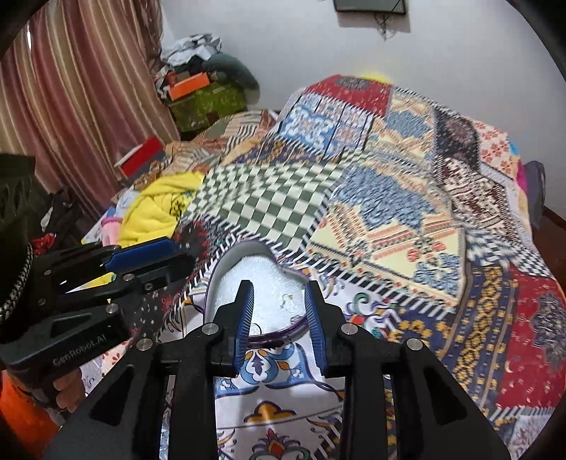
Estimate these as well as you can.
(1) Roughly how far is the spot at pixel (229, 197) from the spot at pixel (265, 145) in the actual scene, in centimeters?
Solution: About 23.5 cm
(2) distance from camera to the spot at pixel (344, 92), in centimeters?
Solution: About 50.1 cm
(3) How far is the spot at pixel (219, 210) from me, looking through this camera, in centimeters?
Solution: About 27.5 cm
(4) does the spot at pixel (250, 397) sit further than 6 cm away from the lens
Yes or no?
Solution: Yes
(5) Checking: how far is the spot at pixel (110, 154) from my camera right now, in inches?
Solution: About 49.0 in
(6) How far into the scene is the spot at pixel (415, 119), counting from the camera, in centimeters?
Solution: About 43.3 cm
